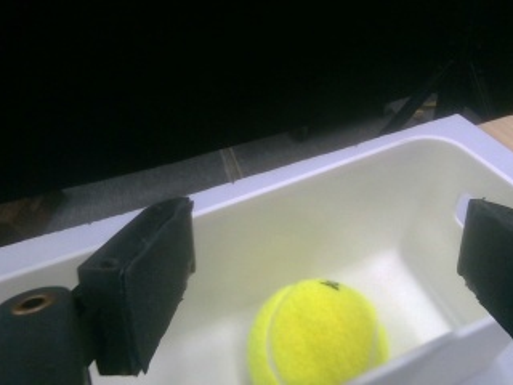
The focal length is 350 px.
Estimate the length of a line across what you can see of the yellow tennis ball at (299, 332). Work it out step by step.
Actual size ≈ 6.1 cm
Endpoints: (250, 334), (383, 329)
Apparent size = √((383 − 250)² + (334 − 329)²) = 133 px
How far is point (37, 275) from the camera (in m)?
0.146
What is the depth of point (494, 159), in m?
0.320
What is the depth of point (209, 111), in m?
1.041
